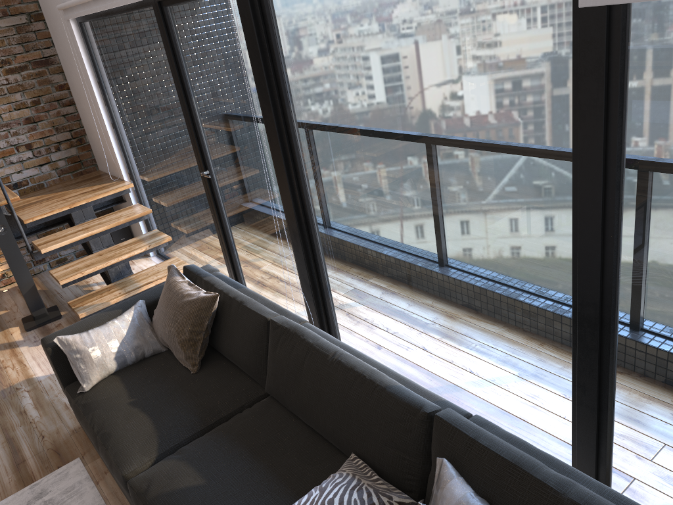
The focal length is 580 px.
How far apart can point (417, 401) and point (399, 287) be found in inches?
30.8

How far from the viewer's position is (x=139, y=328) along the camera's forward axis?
301cm

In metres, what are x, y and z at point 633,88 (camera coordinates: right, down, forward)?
(0.75, -0.43, 1.46)

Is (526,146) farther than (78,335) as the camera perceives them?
No

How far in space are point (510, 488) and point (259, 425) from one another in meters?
1.15

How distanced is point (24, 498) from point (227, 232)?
188cm

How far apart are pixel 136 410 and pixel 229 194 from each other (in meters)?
1.50

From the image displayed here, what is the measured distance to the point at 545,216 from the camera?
1827 mm

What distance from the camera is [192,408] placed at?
260cm

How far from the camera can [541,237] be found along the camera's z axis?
73.8 inches

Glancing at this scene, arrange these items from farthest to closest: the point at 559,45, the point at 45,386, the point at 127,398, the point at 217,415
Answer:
the point at 45,386 > the point at 127,398 > the point at 217,415 > the point at 559,45

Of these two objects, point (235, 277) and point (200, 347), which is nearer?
point (200, 347)

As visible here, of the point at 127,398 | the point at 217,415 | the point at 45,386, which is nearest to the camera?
the point at 217,415

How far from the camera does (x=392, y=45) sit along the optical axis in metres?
2.05

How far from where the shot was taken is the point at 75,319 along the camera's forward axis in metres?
4.44

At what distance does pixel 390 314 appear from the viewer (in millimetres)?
2747

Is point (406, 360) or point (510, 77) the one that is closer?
point (510, 77)

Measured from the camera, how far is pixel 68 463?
2955mm

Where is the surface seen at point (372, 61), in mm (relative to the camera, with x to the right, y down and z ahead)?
(133, -742, 2163)

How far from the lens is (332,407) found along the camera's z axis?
7.12 feet

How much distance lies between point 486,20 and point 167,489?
195 centimetres

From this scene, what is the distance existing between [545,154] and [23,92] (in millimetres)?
4785

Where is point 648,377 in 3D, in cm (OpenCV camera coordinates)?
(95, 35, 177)
